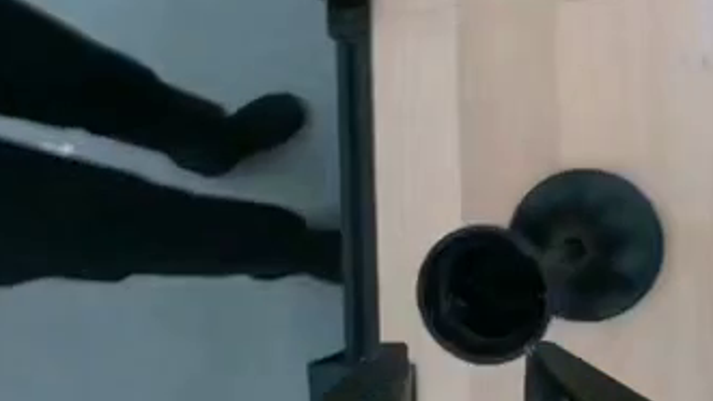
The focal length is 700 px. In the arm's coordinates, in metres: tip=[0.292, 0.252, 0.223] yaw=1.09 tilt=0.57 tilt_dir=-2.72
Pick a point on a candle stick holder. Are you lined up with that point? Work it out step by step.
Candle stick holder: at (533, 279)
Going straight down, the gripper lands at: (641, 285)
Error right in the picture ~ -0.005 m
Error up in the picture ~ 0.011 m
Picture right, in the arm's axes = (cos(yaw), sin(yaw)) = (cos(1.09), sin(1.09)) = (0.462, 0.887)
Picture up, in the arm's axes = (-sin(yaw), cos(yaw)) = (-0.887, 0.462)
Move = error right * picture right + error up * picture up = -0.005 * (0.462, 0.887) + 0.011 * (-0.887, 0.462) = (-0.012, 0.001) m
Target = tip + move = (0.292, 0.252) + (-0.012, 0.001) = (0.280, 0.253) m
Length of the move = sqrt((-0.012)**2 + 0.001**2) = 0.012 m
Lined up (within 0.02 m)? 0.012 < 0.02, so yes
